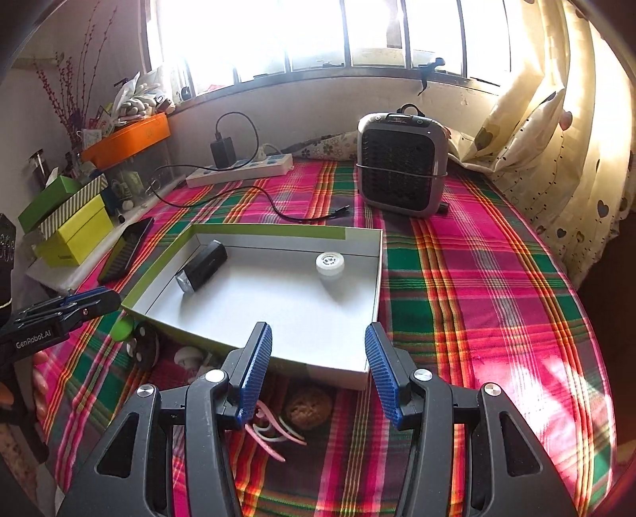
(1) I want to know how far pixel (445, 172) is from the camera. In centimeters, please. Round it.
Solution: Approximately 25 cm.
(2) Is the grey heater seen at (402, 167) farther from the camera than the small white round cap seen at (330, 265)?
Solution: Yes.
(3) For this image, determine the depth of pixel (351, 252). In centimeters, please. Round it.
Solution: Approximately 26 cm.
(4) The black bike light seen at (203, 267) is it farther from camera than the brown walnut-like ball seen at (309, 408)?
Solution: Yes.
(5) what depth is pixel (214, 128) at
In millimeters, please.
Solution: Approximately 537 mm.
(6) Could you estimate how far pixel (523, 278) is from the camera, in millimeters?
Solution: Approximately 205 mm.
